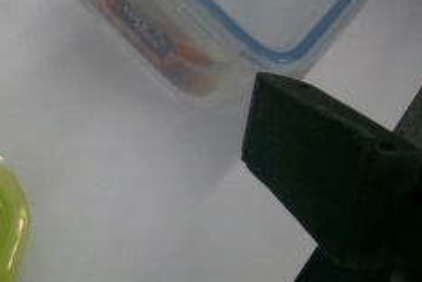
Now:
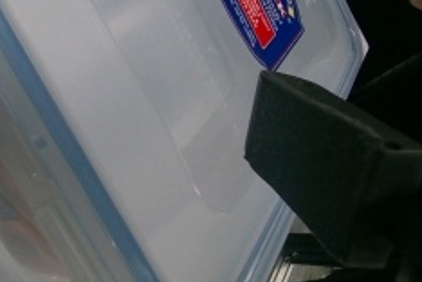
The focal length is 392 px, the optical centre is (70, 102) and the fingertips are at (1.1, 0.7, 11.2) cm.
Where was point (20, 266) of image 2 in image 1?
[182, 92]
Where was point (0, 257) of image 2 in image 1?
[169, 92]
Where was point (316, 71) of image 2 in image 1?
out of view
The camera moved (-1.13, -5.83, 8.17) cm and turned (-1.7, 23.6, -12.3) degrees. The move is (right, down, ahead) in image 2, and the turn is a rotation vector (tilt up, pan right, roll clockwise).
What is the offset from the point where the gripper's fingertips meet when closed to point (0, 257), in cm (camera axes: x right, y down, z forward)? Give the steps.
Same point in image 1: (169, 92)
Lens distortion: small
Without the rotation = (169, 92) rotated by (1.7, -23.6, 12.3) degrees = (7, 84)
Shift in y = 84 − 257 = -173 px
Pixels from centre = 84 − 102 = -18 px
Depth = (focal length × move down − pixels from centre × move ahead) ÷ shift = (392 × (-5.83) − (-18) × 8.17) ÷ (-173) = (-2285.36 − (-147.06)) ÷ (-173) = -2138.3 ÷ (-173) = 12.4 cm
Right of the camera = (x − centre x) × depth ÷ focal length = (0 − 70) × 12.4 ÷ 392 = -2.2 cm
Down from the camera = (y − centre y) × depth ÷ focal length = (257 − 102) × 12.4 ÷ 392 = 4.9 cm
Offset = (right, down, depth) − fingertips = (-2.2, 4.9, 12.4) − (1.1, 0.7, 11.2) = (-3.3, 4.2, 1.2) cm
If I closed now, would that point be between the fingertips? no
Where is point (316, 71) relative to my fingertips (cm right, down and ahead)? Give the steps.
Same point in image 1: out of view, so can't triangulate
Estimated depth ≈ 14.3 cm
Right of the camera = (x − centre x) × depth ÷ focal length = (316 − 70) × 14.3 ÷ 392 = 9.0 cm
Down from the camera = (y − centre y) × depth ÷ focal length = (71 − 102) × 14.3 ÷ 392 = -1.1 cm
Offset = (right, down, depth) − fingertips = (9.0, -1.1, 14.3) − (1.1, 0.7, 11.2) = (7.9, -1.8, 3.1) cm
If I closed now, would that point be between the fingertips? no
